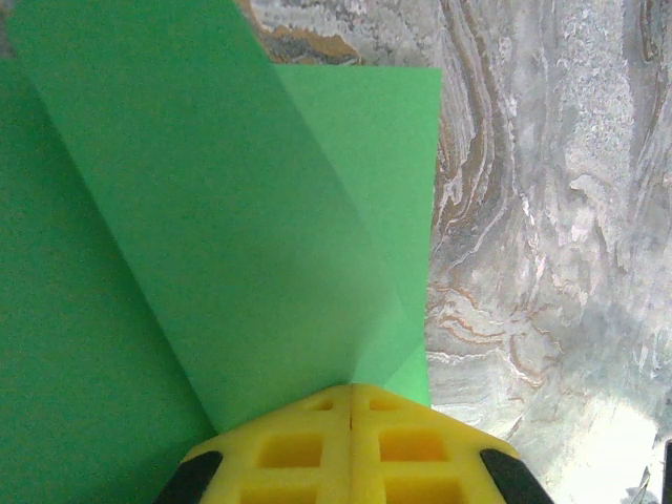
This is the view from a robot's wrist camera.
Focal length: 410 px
Query: In terms of distance to the camera, which is greater: the point at x=368, y=114 or the point at x=574, y=46?
Result: the point at x=574, y=46
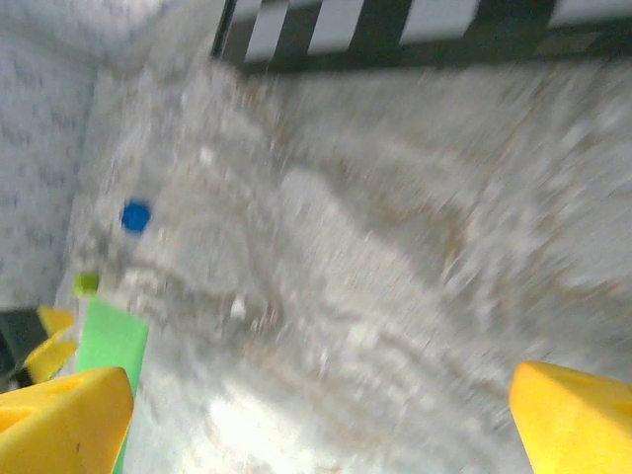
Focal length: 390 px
Query: In terms of distance to the camera, which is greater: the point at x=151, y=184 or the point at x=493, y=327?
Result: the point at x=151, y=184
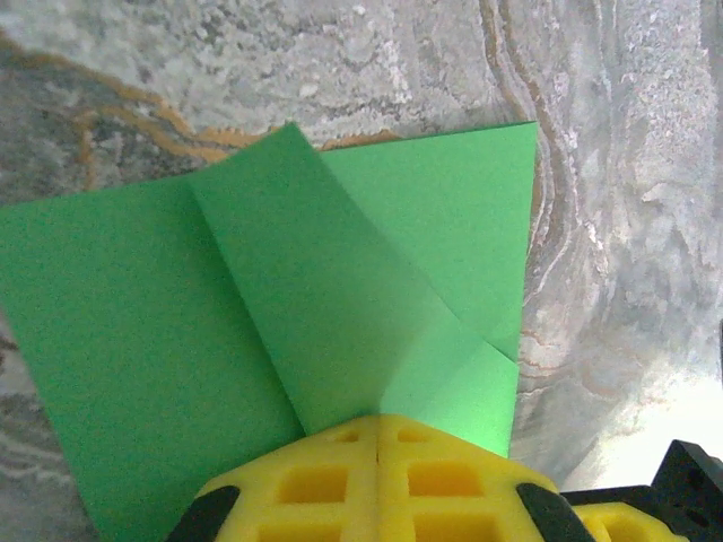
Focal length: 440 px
Query: In terms of distance to the camera, which is greater: the point at x=506, y=127 or the point at x=281, y=218?
Result: the point at x=506, y=127
